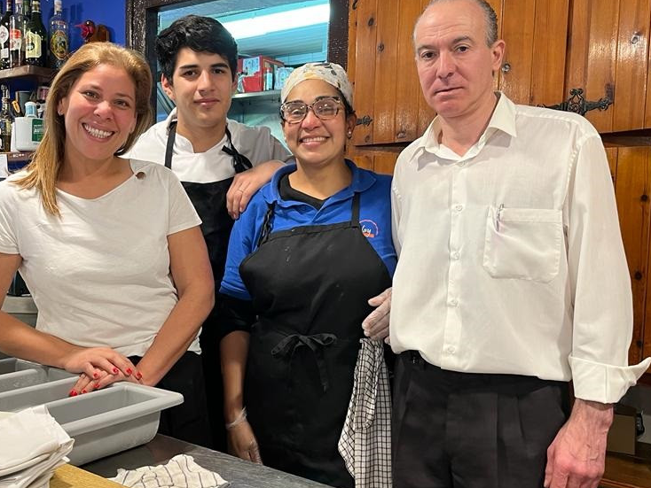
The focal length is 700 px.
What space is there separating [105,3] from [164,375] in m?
3.05

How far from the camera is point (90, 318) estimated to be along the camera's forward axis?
1.62 metres

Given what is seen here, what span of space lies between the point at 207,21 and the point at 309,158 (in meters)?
0.62

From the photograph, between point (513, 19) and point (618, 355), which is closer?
point (618, 355)

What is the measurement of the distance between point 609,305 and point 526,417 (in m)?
0.31

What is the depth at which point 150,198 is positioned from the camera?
1734 millimetres

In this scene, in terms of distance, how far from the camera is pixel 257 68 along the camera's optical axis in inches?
209

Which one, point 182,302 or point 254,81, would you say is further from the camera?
point 254,81

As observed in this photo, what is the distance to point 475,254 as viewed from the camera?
1655 mm

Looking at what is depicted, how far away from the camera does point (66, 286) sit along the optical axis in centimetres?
161

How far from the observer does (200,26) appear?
2.19m

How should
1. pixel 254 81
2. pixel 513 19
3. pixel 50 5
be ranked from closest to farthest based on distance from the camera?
1. pixel 513 19
2. pixel 50 5
3. pixel 254 81

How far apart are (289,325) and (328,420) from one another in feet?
0.91

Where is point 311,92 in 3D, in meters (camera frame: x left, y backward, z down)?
(0.04, -1.97, -0.42)

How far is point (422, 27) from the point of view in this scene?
1720 mm

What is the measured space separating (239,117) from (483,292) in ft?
14.1

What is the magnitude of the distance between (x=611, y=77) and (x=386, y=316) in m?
1.15

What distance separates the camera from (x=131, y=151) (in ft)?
8.12

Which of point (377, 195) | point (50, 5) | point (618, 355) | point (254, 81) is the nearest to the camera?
point (618, 355)

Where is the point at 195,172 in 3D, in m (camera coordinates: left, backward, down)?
(0.43, -2.33, -0.24)

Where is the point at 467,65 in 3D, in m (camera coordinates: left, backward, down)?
(-0.33, -1.68, -0.42)

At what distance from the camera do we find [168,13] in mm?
4079

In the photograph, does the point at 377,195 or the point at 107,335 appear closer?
the point at 107,335
